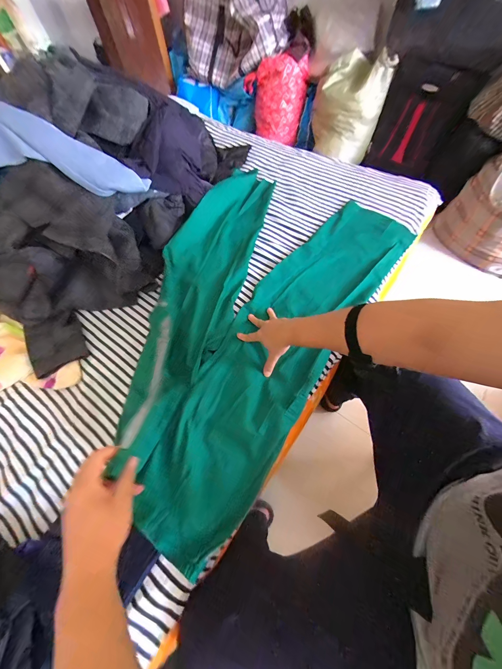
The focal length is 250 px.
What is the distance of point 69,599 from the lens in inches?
9.54

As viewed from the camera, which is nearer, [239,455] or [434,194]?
[239,455]

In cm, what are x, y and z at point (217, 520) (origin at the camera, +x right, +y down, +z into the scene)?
(-6.3, 34.3, 46.2)

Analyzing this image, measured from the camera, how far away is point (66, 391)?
0.61 metres

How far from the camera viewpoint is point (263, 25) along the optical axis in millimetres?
1174

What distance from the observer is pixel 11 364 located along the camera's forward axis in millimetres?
633

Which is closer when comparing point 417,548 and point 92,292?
point 417,548

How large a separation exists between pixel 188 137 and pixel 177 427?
0.83 meters

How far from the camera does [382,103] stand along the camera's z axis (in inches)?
49.98

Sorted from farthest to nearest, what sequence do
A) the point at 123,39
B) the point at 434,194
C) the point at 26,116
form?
the point at 123,39
the point at 434,194
the point at 26,116

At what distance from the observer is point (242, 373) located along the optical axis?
0.59 metres

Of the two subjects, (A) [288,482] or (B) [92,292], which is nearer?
(B) [92,292]

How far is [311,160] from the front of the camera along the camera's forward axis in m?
0.94

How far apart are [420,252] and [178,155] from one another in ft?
4.03

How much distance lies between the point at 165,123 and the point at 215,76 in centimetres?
127.0

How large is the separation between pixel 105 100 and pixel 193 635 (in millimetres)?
1098

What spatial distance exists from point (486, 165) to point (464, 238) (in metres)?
0.29

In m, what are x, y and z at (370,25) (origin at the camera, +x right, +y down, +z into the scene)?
(0.500, -1.288, 1.045)

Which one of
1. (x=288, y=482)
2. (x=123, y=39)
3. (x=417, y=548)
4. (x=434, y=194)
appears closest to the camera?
(x=417, y=548)

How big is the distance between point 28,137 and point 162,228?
1.038 feet

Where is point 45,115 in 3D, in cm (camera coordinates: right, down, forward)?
(-47.2, -50.2, 57.4)

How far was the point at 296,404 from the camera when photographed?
52.0 cm

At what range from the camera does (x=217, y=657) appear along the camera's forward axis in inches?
14.55
